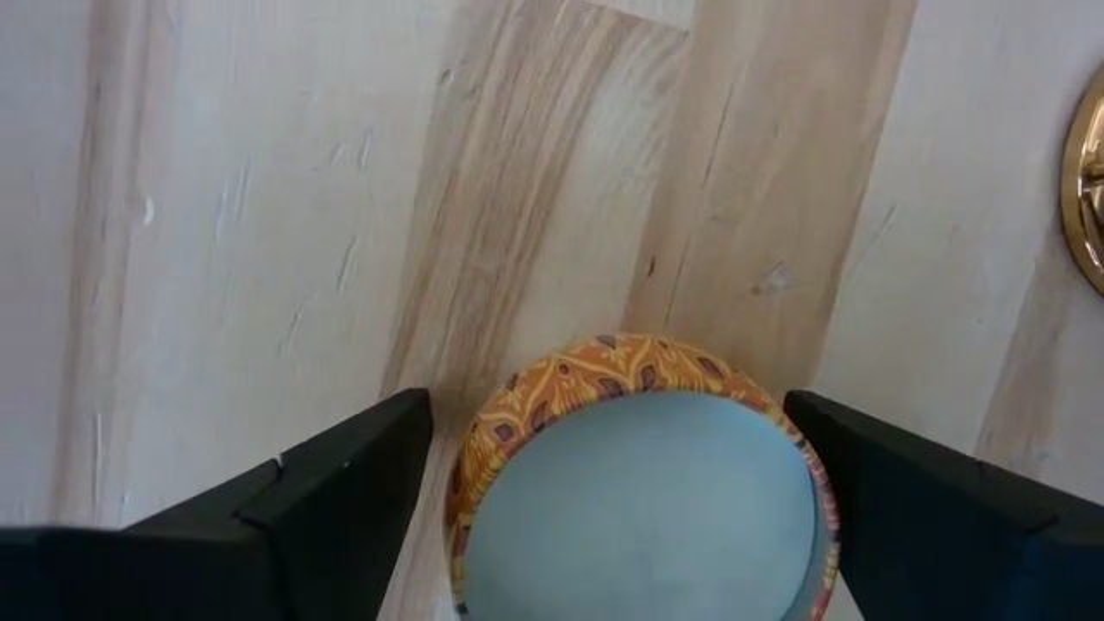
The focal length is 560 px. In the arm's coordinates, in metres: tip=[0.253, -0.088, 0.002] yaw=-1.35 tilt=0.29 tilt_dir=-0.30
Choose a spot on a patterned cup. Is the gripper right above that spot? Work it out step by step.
Patterned cup: at (642, 511)
Spot straight below the gripper: (608, 413)
Offset right in the picture ≈ 0.002 m
Offset up in the picture ≈ -0.013 m
Picture right, in the arm's axes = (cos(yaw), sin(yaw)) = (cos(-1.35), sin(-1.35)) = (0.219, -0.976)
Picture up, in the arm's axes = (-sin(yaw), cos(yaw)) = (0.976, 0.219)
Move = offset right × picture right + offset up × picture up = 0.002 × (0.219, -0.976) + (-0.013) × (0.976, 0.219) = (-0.012, -0.005) m
New position = tip + move = (0.253, -0.088) + (-0.012, -0.005) = (0.241, -0.093) m
Length of the move = √((-0.012)² + (-0.005)²) = 0.013 m
Lined up (within 0.02 m)? 0.013 < 0.02, so yes
